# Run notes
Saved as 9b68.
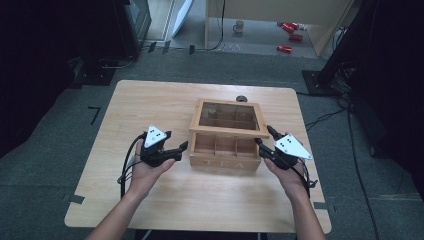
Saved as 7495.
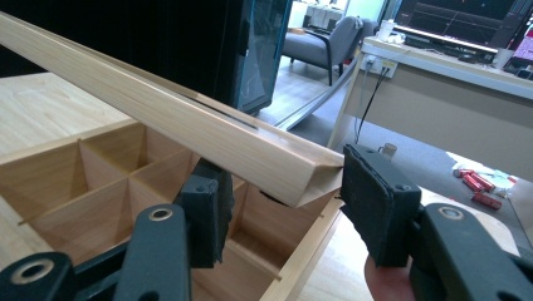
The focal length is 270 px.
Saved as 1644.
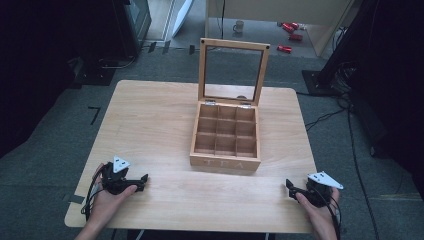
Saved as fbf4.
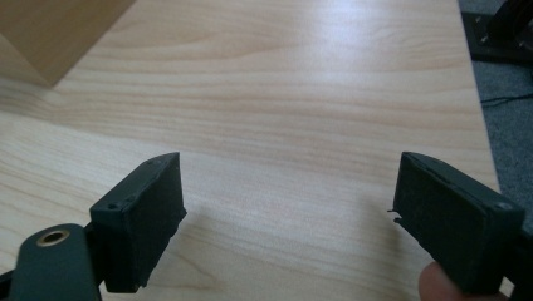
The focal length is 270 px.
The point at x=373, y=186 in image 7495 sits 3 inches from the camera.
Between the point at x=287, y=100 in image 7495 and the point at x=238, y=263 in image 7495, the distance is 95 inches.
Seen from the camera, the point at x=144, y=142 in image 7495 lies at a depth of 12 inches.
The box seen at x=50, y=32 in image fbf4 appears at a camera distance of 5 inches.
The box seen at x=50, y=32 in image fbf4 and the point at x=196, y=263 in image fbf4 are 5 inches apart.
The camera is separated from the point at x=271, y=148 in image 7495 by 3 inches.
